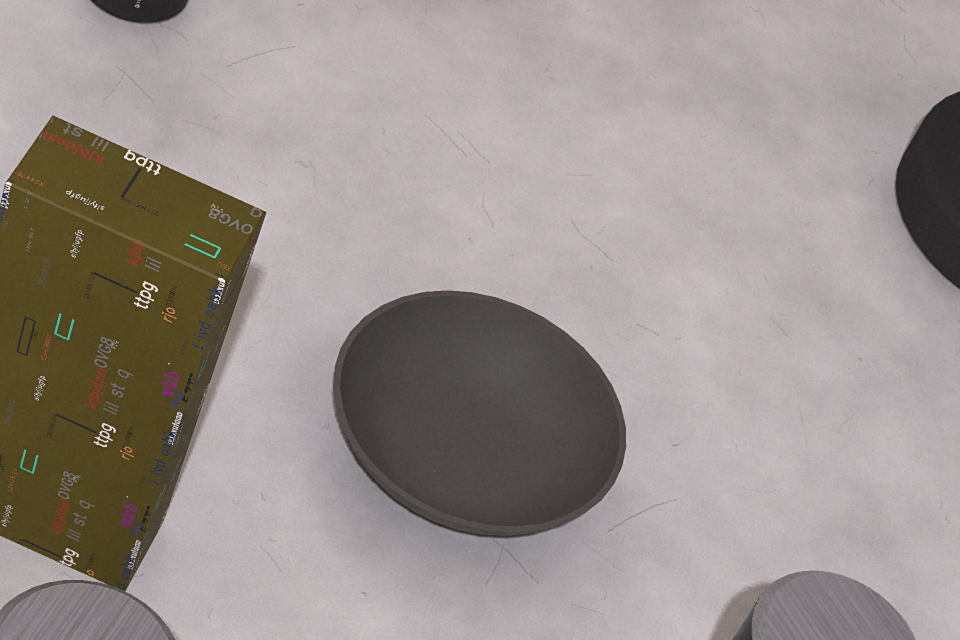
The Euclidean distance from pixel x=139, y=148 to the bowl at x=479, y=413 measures 19.9 cm.
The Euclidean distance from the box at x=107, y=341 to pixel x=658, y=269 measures 36.8 cm.
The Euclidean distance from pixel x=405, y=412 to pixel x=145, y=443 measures 18.4 cm.
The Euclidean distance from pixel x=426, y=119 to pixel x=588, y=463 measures 21.9 cm.
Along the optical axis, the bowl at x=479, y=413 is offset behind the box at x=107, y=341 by 20.3 cm.
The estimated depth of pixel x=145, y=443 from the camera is 94.2 cm.
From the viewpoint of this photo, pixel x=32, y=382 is 93.9 cm away.
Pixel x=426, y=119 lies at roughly 123.0 cm from the camera.
